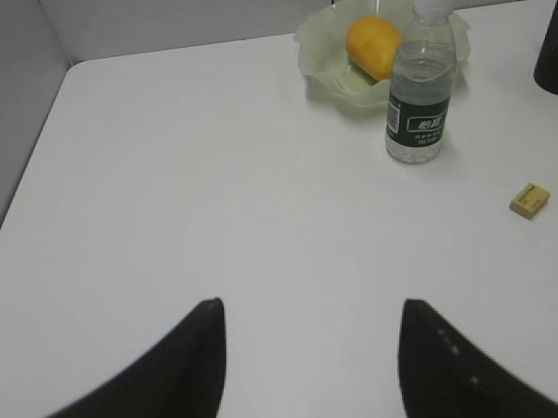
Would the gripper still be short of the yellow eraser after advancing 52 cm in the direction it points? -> No.
